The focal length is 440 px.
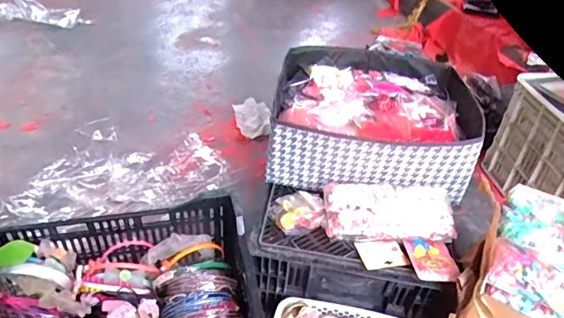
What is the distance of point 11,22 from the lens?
2.07 m

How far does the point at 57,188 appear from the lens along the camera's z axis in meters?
1.11

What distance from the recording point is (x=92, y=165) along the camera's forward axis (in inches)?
44.88

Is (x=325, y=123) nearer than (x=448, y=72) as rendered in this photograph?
Yes

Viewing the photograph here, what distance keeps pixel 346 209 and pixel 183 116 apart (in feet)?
2.76

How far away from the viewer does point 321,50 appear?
1.03m

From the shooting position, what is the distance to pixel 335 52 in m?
1.05

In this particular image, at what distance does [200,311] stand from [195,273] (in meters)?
0.07

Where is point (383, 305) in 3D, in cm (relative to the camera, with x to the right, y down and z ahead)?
(19.6, 28.2, 84.1)

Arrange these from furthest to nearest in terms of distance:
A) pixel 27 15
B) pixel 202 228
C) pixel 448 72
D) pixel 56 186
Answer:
pixel 27 15 → pixel 56 186 → pixel 448 72 → pixel 202 228

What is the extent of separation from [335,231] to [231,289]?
213 mm

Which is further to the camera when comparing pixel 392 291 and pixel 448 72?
pixel 448 72

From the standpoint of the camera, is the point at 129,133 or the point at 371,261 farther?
the point at 129,133

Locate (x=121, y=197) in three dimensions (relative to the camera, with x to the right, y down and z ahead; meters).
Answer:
(-0.391, 0.093, 1.059)

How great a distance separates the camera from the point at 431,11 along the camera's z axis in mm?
2020

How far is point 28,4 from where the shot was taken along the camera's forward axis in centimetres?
201.0

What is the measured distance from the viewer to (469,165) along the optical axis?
0.82m

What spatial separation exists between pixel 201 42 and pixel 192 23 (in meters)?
0.32

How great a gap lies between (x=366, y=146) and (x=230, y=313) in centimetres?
37.6

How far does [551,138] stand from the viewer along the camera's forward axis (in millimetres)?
1055

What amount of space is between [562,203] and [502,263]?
266 millimetres

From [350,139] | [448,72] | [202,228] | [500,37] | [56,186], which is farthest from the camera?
[500,37]

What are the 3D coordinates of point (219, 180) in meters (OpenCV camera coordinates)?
(-0.161, 0.056, 1.122)
